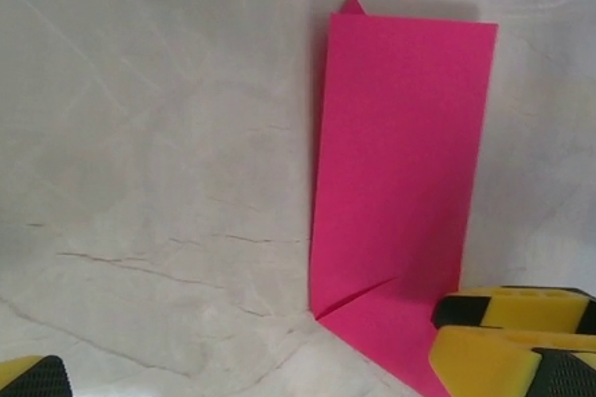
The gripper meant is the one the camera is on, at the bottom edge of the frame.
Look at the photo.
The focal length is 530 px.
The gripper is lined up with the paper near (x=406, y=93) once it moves 0.04 meters right and 0.02 meters up.
